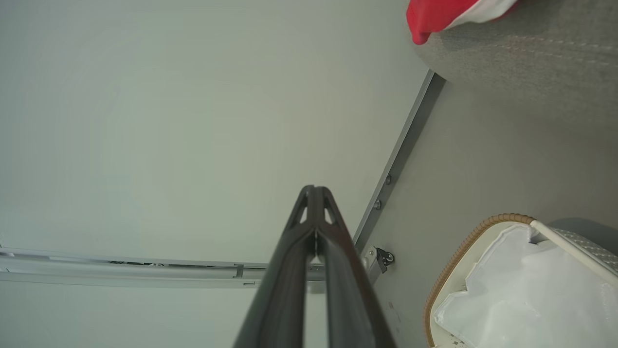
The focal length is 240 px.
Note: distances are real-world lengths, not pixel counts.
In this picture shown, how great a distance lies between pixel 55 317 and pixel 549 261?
1.029 m

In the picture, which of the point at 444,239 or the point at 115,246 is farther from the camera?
the point at 115,246

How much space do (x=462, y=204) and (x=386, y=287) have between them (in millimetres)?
402

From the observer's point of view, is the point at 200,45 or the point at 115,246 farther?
the point at 115,246

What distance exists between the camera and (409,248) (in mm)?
715

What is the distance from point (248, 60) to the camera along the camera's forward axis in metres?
0.547

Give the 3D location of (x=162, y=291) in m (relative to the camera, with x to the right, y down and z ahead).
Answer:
(-0.426, 0.343, 0.680)

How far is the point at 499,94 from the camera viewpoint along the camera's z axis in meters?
0.232

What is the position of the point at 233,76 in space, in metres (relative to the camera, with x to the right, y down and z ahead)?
(-0.179, -0.231, 0.560)

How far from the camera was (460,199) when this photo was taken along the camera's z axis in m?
0.564

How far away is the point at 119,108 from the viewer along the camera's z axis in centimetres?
54.3

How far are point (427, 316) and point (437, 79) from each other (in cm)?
59.3

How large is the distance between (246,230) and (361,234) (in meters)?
0.467

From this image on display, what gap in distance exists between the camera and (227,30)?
0.511 meters

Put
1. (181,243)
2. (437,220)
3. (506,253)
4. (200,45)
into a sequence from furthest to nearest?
1. (181,243)
2. (437,220)
3. (200,45)
4. (506,253)

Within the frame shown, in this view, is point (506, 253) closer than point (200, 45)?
Yes

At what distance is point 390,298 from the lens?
772 millimetres

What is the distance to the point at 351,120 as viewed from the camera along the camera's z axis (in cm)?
66.0

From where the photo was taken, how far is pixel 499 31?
17.4 cm

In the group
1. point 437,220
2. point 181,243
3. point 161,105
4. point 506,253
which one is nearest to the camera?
point 506,253

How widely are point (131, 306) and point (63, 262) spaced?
0.261 metres

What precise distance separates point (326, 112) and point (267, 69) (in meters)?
0.182

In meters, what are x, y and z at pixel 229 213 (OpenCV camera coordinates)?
(-0.253, 0.127, 0.759)
